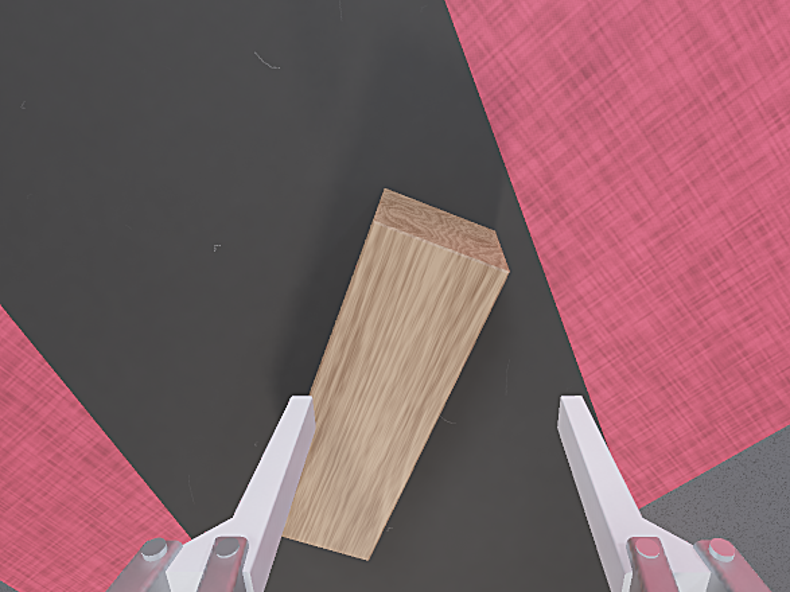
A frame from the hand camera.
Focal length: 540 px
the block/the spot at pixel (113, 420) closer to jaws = the block
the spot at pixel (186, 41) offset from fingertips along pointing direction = 2.8 inches
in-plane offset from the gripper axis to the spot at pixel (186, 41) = left: 3.5 inches and up: 4.1 inches
